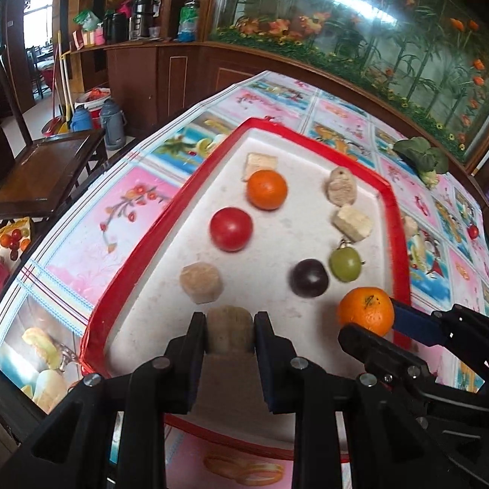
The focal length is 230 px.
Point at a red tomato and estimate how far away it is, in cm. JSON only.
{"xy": [232, 229], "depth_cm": 15.3}
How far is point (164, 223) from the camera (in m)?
0.149
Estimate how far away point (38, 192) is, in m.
0.477
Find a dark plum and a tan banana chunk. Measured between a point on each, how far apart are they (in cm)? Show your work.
Dark plum: pixel (308, 278), depth ≈ 14.7 cm
Tan banana chunk: pixel (230, 328), depth ≈ 10.2 cm
Difference across the image ≈ 5.5 cm
Depth difference = 14.7 − 10.2 = 4.5 cm
Total distance = √(difference across the image² + depth difference²) = √(5.5² + 4.5²) = 7.1 cm
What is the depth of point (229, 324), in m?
0.103
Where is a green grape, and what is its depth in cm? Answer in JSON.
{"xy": [344, 264], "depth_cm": 16.1}
